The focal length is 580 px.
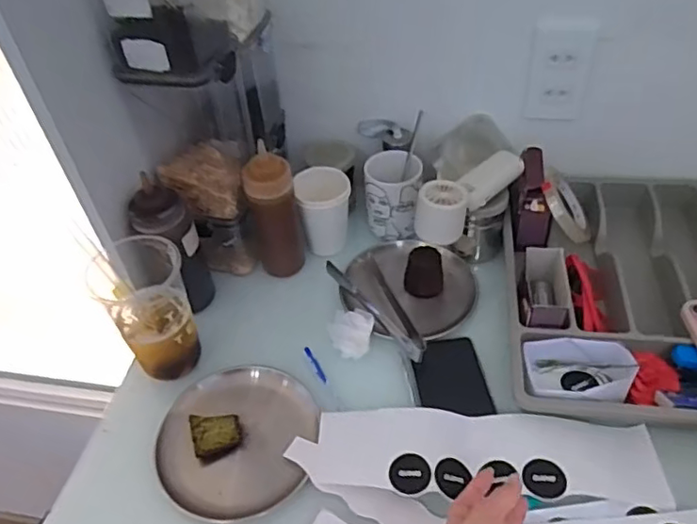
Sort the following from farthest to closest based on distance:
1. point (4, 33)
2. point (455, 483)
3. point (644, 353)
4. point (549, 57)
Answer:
point (549, 57)
point (644, 353)
point (455, 483)
point (4, 33)

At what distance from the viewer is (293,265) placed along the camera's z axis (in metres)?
0.742

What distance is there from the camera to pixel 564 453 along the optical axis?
55.3 cm

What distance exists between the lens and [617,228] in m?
0.731

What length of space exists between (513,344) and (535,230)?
17.3 centimetres

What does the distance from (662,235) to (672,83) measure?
0.293 metres

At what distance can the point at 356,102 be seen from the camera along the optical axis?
2.567 feet

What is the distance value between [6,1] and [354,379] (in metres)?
0.463

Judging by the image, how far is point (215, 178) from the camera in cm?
67.8

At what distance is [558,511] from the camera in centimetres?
52.0

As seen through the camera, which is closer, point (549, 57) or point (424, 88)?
point (549, 57)

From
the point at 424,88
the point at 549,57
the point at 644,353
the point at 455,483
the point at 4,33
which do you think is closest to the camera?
the point at 4,33

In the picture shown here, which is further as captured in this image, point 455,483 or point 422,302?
point 422,302

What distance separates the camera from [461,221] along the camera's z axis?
0.651 meters

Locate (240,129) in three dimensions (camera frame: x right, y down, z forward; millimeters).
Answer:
(-123, -151, 664)

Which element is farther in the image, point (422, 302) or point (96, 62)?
point (422, 302)

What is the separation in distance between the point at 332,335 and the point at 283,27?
0.378 m

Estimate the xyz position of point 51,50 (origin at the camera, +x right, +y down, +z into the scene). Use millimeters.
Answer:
(-253, -180, 494)

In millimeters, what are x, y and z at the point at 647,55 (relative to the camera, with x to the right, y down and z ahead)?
(450, -311, 872)

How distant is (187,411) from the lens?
0.601 metres

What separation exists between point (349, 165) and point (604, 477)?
1.519 ft

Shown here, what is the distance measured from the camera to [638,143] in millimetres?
926

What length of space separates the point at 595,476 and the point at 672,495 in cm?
6.3
